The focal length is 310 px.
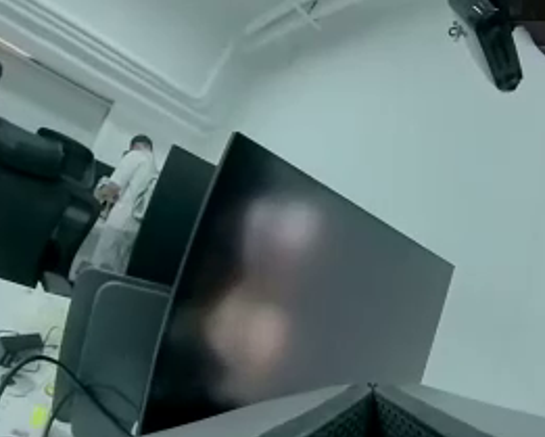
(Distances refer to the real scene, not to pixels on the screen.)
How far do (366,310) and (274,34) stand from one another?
2.851 m

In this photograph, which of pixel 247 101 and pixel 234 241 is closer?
pixel 234 241

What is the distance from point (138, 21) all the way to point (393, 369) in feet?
10.610

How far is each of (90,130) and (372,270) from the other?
3.292 m

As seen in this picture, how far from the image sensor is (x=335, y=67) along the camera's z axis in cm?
211.1

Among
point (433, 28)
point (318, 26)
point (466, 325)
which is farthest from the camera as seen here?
point (318, 26)

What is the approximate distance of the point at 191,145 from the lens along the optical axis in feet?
11.211

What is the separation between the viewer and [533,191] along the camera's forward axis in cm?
84.4

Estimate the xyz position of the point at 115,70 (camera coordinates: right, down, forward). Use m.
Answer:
(-1.427, -1.284, 2.678)

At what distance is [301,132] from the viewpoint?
6.934 ft

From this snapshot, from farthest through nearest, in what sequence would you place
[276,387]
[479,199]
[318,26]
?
[318,26], [479,199], [276,387]

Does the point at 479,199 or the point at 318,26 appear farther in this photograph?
the point at 318,26

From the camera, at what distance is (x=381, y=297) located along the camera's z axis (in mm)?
502

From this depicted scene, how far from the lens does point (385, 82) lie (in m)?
1.655

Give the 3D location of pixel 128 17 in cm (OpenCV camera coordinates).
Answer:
(-133.8, -172.1, 255.0)

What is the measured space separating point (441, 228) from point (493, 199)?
0.234 meters

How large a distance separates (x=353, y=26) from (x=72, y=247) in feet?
7.554

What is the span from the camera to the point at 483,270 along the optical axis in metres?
0.911

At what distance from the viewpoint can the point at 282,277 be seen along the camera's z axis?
0.382m

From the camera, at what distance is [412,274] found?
1.829ft

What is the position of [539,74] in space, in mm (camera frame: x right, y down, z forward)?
(1057, -630, 932)

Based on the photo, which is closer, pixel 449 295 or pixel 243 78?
pixel 449 295

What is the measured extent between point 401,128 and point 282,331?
1.357 metres
